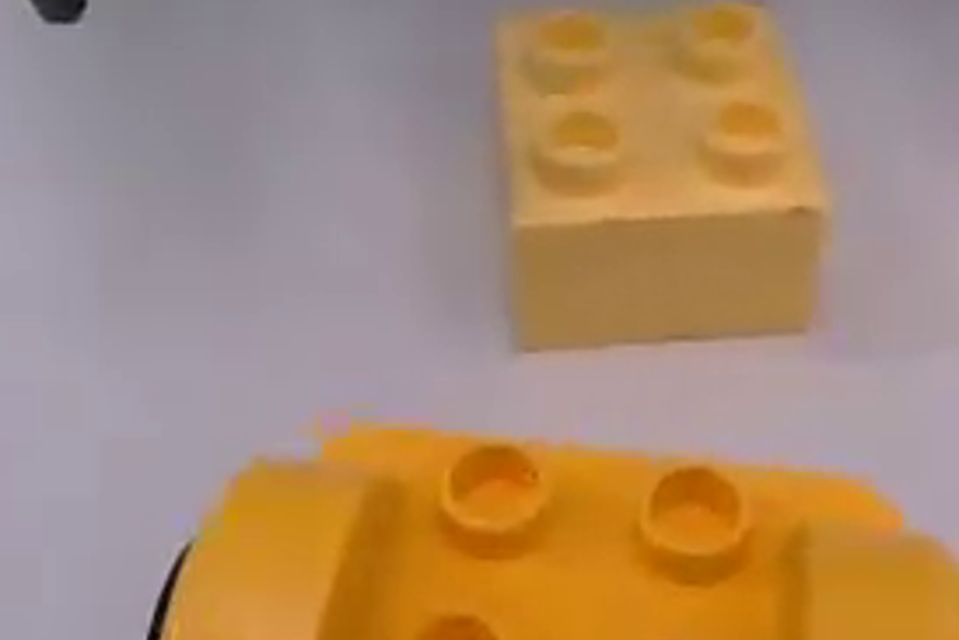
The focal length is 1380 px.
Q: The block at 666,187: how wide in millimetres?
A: 32 millimeters
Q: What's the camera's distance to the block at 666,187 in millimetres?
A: 140 millimeters
